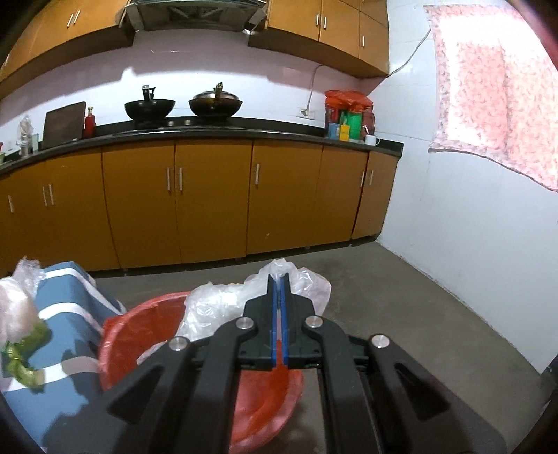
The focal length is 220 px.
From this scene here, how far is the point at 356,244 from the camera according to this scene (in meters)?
1.679

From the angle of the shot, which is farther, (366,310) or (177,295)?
(366,310)

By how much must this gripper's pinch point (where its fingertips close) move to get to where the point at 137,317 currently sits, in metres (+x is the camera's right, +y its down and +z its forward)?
(-0.228, 0.110, 0.142)

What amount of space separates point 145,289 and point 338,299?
1.037 meters

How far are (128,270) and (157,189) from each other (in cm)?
57.0

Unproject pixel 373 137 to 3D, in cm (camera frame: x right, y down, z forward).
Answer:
(74.6, -70.6, 144.3)

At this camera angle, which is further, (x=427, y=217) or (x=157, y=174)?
(x=427, y=217)

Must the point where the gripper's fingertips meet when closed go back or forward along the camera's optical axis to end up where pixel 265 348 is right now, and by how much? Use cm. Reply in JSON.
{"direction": "back", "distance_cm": 6.0}

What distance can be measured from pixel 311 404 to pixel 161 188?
1097mm

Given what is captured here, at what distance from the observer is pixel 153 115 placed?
35.65 inches

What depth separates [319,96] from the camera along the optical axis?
1.568 meters

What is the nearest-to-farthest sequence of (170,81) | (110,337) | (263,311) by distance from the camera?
(263,311) → (110,337) → (170,81)

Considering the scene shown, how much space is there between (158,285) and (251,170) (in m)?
0.794

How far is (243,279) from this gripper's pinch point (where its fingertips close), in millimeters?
1077

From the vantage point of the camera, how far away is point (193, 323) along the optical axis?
0.415 feet

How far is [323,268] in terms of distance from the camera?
4.362 ft

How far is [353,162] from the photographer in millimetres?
1278

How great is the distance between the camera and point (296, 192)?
1213 mm

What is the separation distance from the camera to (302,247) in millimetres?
1537

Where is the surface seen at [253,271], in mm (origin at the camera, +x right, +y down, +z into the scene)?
(-145, 253, 1236)

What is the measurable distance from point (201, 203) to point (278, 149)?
18.70 inches

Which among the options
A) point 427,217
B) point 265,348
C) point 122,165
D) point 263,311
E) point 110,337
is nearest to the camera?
point 265,348

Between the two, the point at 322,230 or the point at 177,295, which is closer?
the point at 177,295

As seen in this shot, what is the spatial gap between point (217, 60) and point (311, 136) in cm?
93.9

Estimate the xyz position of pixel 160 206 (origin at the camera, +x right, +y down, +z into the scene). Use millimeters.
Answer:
(-575, -106, 933)

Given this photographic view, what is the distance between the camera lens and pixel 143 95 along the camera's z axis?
69.3cm

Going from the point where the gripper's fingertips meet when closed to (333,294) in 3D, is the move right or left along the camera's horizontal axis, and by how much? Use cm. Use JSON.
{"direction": "right", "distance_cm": 30.5}
